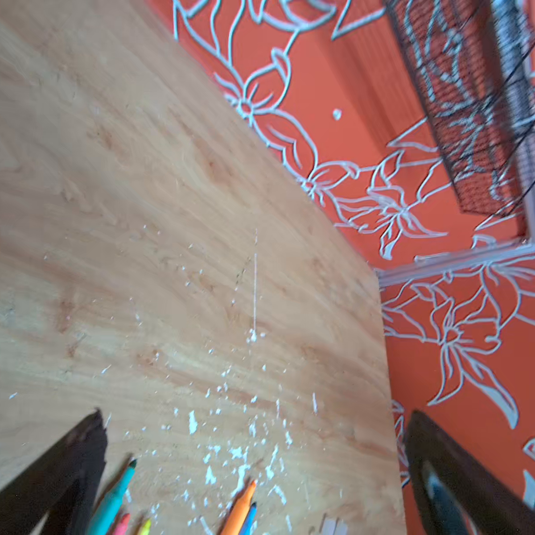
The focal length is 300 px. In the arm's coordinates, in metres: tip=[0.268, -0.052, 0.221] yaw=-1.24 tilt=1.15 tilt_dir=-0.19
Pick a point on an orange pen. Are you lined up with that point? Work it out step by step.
Orange pen: at (239, 511)
Where the gripper would land if lowered vertically: (32, 422)
Offset right in the image: about 0.212 m
Offset up in the image: about -0.084 m
Image right, in the arm's axes = (cos(yaw), sin(yaw)) = (cos(-1.24), sin(-1.24)) = (0.325, -0.946)
Image up, in the arm's axes = (-sin(yaw), cos(yaw)) = (0.946, 0.325)
Move = offset right * image right + offset up * image up = 0.212 * (0.325, -0.946) + (-0.084) * (0.946, 0.325) = (-0.011, -0.228) m
New position = tip + move = (0.268, -0.052) + (-0.011, -0.228) = (0.257, -0.280) m
Distance to move = sqrt((-0.011)^2 + (-0.228)^2) = 0.228 m
Lined up (within 0.02 m)? 0.228 >= 0.02, so no
